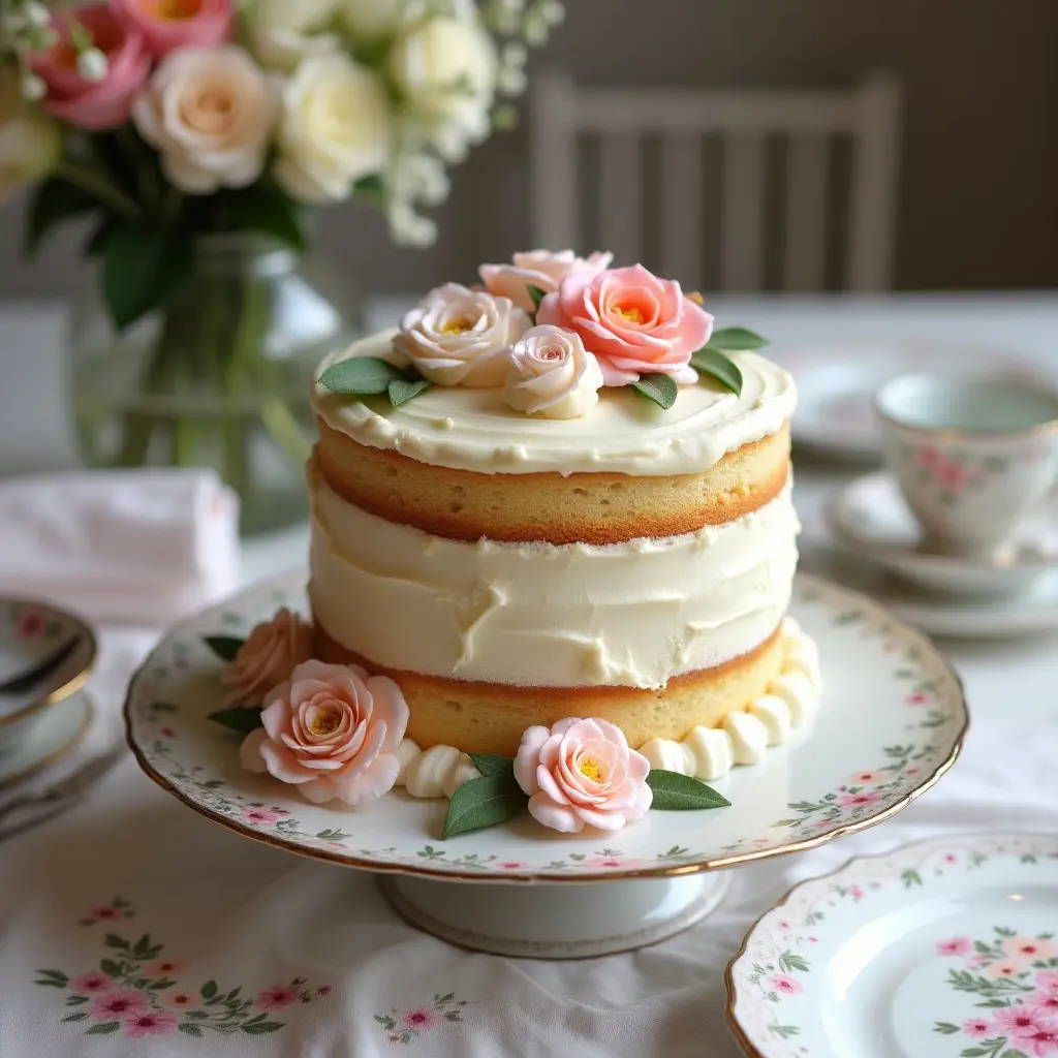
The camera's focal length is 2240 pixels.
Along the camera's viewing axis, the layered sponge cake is 0.760 meters out.
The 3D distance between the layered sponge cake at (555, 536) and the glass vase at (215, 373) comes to 0.376 meters.
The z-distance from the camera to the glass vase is 1.090 meters.
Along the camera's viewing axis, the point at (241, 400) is 1.097 meters out.
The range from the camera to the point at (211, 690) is 0.859 meters.
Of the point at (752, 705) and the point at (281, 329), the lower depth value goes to the point at (752, 705).
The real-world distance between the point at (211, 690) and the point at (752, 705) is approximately 0.208 meters.
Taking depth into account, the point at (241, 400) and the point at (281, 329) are 0.040 meters apart.
